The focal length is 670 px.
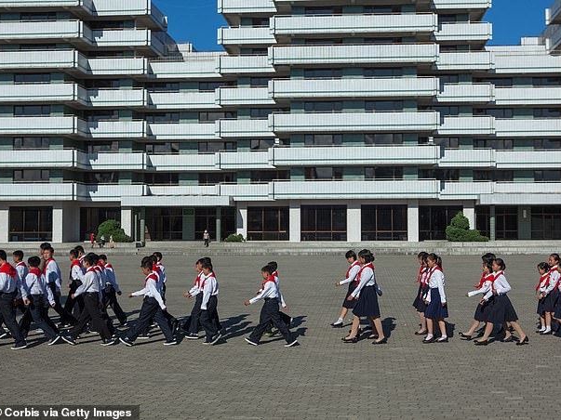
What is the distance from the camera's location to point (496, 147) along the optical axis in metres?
57.5

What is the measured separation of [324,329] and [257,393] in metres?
5.76

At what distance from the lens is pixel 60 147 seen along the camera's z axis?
185ft

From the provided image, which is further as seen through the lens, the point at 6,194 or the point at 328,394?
the point at 6,194

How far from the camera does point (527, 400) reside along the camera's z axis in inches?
345

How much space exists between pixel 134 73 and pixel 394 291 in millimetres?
41425

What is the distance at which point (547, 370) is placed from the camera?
10612 mm

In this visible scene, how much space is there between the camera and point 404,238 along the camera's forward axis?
5433 centimetres

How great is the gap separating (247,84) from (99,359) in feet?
157

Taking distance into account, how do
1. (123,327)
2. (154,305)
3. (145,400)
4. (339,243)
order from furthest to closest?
(339,243), (123,327), (154,305), (145,400)

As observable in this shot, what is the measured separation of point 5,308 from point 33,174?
4695 cm

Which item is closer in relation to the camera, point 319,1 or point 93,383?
point 93,383

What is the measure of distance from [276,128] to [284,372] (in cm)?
4401

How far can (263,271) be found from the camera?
12791 millimetres

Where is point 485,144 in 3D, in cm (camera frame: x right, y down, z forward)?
(1757, -563, 5745)

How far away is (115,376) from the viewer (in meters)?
10.3

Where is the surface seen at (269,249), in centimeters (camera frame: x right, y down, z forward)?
(-78, 276, 4672)

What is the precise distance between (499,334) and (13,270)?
9.72 meters

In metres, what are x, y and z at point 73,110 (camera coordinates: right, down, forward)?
(-17.84, -8.64, 57.99)

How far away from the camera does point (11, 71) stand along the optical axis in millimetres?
56079

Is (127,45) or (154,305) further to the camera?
(127,45)

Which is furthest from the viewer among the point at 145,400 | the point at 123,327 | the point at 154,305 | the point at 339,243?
the point at 339,243

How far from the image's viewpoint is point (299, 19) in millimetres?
53806
